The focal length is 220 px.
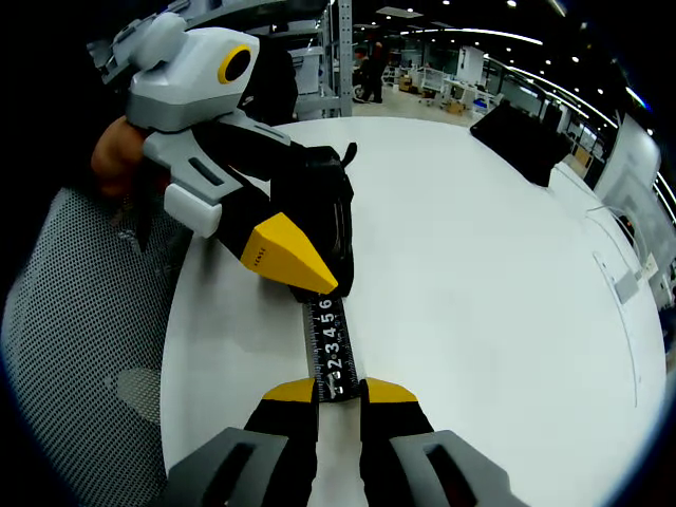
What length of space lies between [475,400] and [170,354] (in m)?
0.23

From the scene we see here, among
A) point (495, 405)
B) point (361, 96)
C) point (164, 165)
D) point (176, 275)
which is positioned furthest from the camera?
point (361, 96)

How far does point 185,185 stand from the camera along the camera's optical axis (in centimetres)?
8.7

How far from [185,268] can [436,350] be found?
0.23 meters

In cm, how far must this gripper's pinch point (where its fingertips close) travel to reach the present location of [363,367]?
1.3

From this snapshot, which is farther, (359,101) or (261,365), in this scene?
(359,101)

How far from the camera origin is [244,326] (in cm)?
14.8

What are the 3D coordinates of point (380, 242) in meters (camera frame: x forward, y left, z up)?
(0.192, -0.035, 0.022)

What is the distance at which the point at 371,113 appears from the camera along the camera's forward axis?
2419 mm

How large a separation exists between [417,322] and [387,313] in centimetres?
2.3

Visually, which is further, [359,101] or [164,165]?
[359,101]

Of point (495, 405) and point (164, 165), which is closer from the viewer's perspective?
point (164, 165)

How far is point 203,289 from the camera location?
166 millimetres

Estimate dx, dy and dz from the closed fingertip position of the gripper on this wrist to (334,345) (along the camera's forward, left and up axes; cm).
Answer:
(0.3, 0.8, 1.5)

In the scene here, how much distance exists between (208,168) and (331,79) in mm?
1342

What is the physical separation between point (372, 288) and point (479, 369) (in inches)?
4.01

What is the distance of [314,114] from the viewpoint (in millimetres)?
858

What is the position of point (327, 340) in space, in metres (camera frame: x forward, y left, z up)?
(0.131, 0.007, -0.044)

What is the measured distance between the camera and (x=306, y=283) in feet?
0.39

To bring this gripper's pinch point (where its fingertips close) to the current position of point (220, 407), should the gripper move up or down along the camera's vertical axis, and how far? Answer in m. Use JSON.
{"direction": "down", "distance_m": 0.031}

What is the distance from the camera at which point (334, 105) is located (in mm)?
753

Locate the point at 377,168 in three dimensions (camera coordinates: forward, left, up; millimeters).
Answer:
(266, -48, 129)

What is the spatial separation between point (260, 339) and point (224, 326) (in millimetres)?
32

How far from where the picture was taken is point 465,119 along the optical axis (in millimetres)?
2621

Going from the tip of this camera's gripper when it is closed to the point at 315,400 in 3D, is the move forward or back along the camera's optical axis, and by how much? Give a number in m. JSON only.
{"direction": "back", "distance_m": 0.039}

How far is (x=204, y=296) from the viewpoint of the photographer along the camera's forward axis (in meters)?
0.16

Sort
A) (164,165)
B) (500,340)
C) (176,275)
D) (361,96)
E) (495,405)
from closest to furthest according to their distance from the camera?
(164,165)
(495,405)
(500,340)
(176,275)
(361,96)
